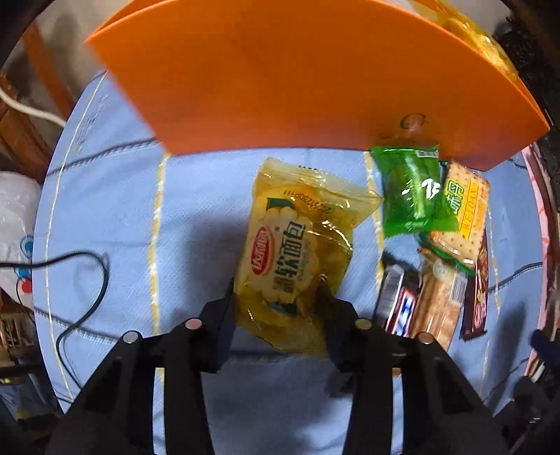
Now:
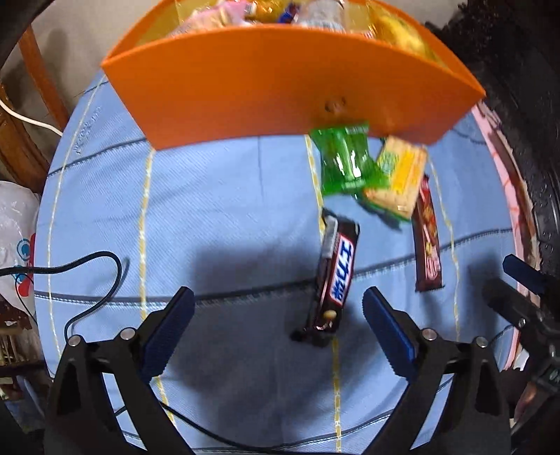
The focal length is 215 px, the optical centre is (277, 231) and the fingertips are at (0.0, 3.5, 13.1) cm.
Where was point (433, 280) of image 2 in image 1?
[478, 328]
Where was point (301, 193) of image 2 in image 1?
[359, 230]
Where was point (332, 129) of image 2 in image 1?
[401, 150]
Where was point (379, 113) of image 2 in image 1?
[449, 134]
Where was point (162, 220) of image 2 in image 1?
[178, 253]
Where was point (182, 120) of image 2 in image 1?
[207, 119]
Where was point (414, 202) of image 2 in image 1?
[478, 248]
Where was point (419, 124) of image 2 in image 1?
[484, 150]
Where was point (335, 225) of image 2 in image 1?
[400, 279]
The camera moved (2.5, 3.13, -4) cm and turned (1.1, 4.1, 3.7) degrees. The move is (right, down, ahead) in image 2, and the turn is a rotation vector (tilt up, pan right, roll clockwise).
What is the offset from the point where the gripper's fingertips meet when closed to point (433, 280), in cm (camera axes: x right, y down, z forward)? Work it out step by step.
Same point in image 1: (478, 328)
Lens distortion: too large to triangulate
Estimated depth ≈ 16.0 cm
Right of the camera ≈ 14.7 cm
Down from the camera ≈ 4.6 cm
Offset = (right, down, depth) − fingertips = (14.7, 4.6, 16.0) − (0.0, 3.5, 13.1) = (14.7, 1.1, 2.9) cm
Between the fingers? no
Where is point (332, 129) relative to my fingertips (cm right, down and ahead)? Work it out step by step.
Same point in image 1: (401, 150)
Lens distortion: too large to triangulate
Estimated depth ≈ 17.7 cm
Right of the camera ≈ 5.1 cm
Down from the camera ≈ -9.4 cm
Offset = (right, down, depth) − fingertips = (5.1, -9.4, 17.7) − (0.0, 3.5, 13.1) = (5.1, -12.9, 4.6) cm
Between the fingers? no
